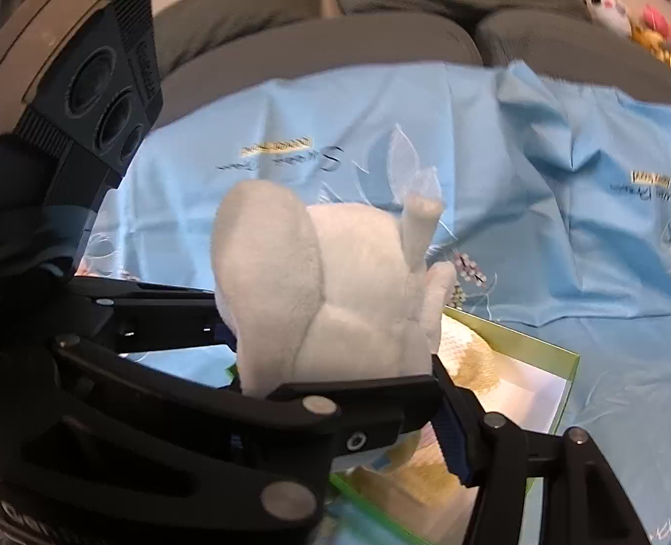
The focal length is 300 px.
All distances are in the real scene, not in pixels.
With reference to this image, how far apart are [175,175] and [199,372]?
29.7 cm

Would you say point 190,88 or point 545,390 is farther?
point 190,88

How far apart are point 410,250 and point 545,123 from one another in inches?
15.00

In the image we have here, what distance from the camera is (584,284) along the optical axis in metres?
0.319

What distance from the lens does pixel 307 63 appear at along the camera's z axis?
0.430 metres

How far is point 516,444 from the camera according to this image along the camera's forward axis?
0.058 m

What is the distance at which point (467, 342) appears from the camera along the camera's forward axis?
0.892 ft

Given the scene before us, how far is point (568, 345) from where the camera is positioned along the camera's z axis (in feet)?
0.994

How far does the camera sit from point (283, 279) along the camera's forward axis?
0.076m

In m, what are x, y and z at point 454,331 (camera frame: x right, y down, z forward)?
(0.118, 0.058, 0.280)

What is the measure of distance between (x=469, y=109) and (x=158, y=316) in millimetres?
351

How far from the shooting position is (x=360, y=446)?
0.202ft

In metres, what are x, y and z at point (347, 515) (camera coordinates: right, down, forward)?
(0.008, 0.199, 0.190)

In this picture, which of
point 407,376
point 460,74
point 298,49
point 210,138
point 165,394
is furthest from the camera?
point 298,49

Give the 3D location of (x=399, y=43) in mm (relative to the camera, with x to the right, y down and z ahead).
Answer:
(104, -390, 396)

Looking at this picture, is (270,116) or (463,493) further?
(270,116)

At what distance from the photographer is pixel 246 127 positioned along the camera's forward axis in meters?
0.375

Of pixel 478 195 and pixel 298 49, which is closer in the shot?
pixel 478 195

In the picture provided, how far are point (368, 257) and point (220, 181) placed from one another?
362mm

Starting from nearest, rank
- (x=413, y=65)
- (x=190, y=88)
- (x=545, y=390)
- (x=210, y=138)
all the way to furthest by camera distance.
1. (x=545, y=390)
2. (x=413, y=65)
3. (x=210, y=138)
4. (x=190, y=88)

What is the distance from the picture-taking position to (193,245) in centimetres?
42.2

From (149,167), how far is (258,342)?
1.615 ft

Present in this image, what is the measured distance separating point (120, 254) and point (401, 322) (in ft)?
1.906
